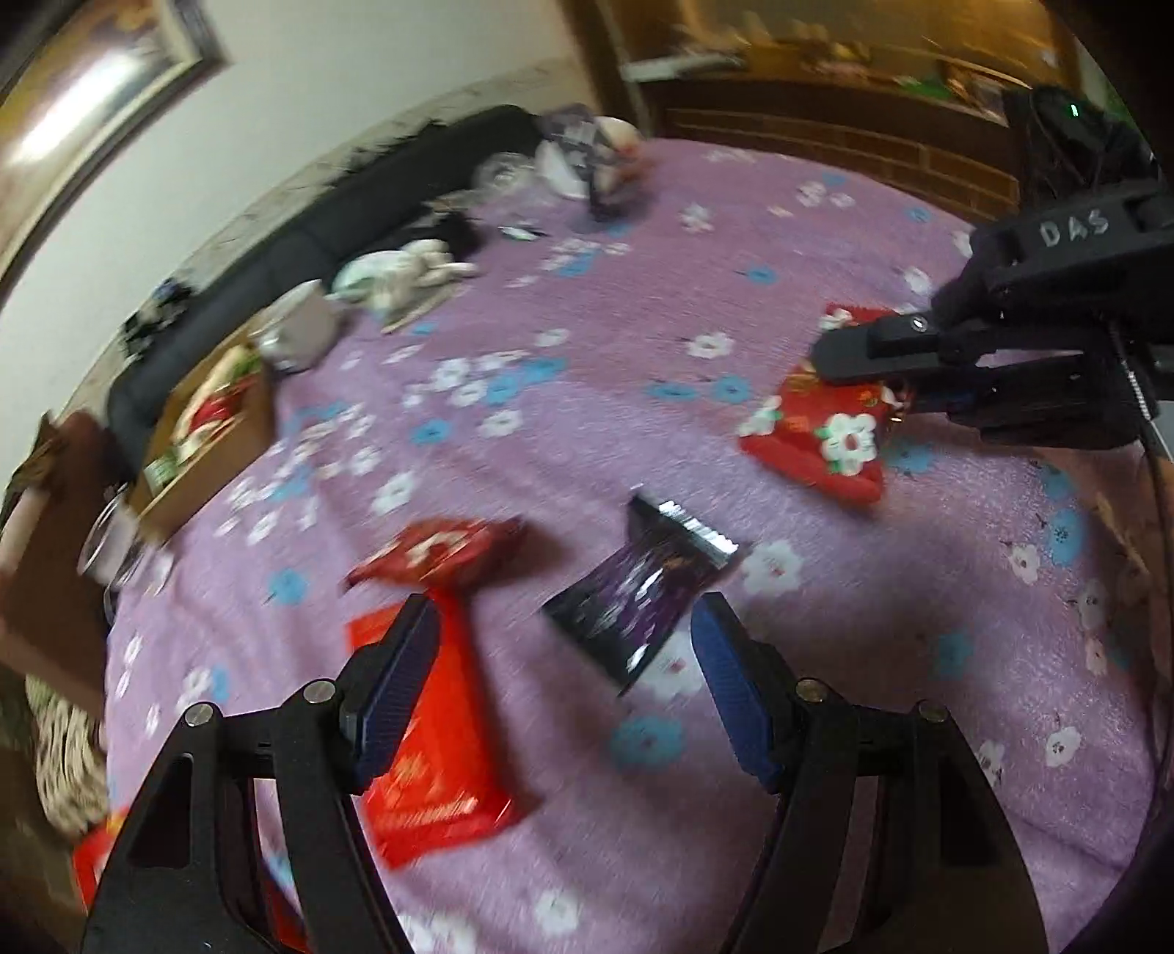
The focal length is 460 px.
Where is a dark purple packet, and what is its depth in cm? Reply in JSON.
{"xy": [639, 594], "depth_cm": 15.0}
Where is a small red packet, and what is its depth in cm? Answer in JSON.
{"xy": [441, 550], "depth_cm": 15.7}
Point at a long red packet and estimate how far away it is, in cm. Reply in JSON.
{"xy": [441, 742], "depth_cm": 13.1}
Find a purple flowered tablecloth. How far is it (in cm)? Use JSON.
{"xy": [587, 411], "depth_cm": 22.3}
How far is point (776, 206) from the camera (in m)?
0.307
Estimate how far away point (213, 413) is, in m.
0.380
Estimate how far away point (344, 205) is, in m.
1.065
